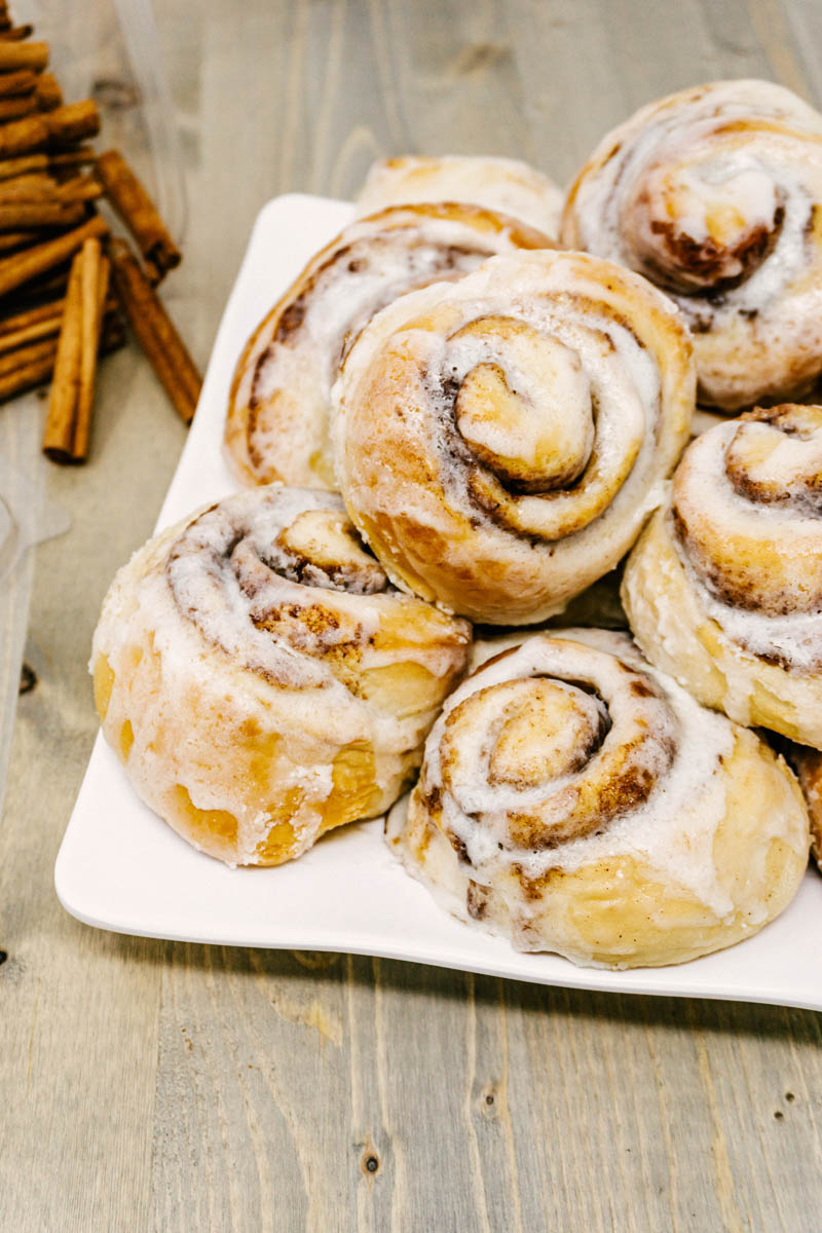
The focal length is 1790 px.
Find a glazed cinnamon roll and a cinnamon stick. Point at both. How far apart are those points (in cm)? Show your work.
Glazed cinnamon roll: pixel (600, 808), depth ≈ 36.0 cm
Cinnamon stick: pixel (88, 340), depth ≈ 54.3 cm
Gap across the image ≈ 18.2 cm
Depth gap = 54.3 - 36.0 = 18.3 cm
Straight-line distance = √(gap across the image² + depth gap²) = √(18.2² + 18.3²) = 25.8 cm
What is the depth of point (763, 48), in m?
0.709
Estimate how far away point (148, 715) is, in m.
0.386
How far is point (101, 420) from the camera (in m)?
0.555
